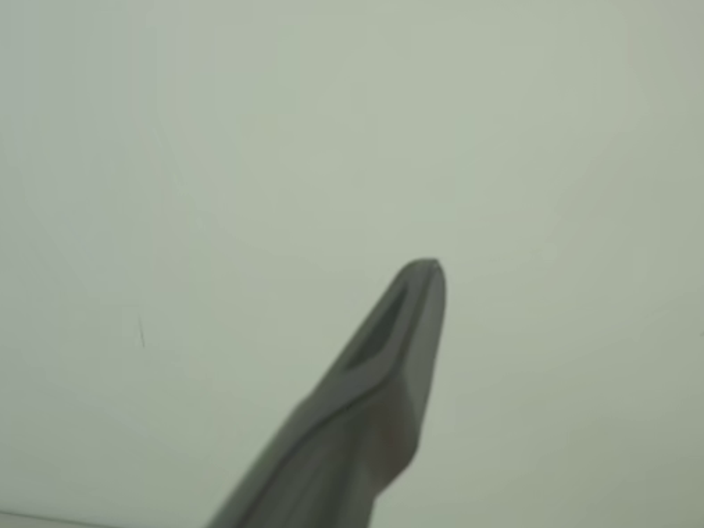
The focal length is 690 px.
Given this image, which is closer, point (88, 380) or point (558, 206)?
point (558, 206)

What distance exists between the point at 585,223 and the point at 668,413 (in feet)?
1.023

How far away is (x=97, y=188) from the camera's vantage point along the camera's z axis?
844 mm

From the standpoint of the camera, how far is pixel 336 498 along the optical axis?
3.06 inches

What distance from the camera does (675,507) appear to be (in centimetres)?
92.1

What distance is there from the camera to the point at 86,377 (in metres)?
0.988

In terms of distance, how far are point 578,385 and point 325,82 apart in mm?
471

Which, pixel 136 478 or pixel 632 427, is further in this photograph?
pixel 136 478

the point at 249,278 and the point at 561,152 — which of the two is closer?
the point at 561,152

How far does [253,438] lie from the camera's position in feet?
3.238

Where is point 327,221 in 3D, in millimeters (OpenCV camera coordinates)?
(-23, -47, 806)

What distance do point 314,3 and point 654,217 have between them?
40.6cm

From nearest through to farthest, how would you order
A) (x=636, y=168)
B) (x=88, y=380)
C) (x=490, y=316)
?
(x=636, y=168) → (x=490, y=316) → (x=88, y=380)

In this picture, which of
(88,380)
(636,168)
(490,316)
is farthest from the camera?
(88,380)

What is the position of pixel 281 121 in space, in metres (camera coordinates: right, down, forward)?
(-0.065, -0.143, 0.756)

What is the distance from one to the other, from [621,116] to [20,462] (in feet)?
3.080

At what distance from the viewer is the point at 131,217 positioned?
0.853m

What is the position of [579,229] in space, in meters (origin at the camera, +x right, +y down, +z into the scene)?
(0.252, -0.041, 0.745)

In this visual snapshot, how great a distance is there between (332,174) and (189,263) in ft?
0.683

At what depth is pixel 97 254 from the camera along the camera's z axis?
2.919 feet

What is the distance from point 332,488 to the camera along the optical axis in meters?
0.078

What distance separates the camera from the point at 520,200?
744 millimetres
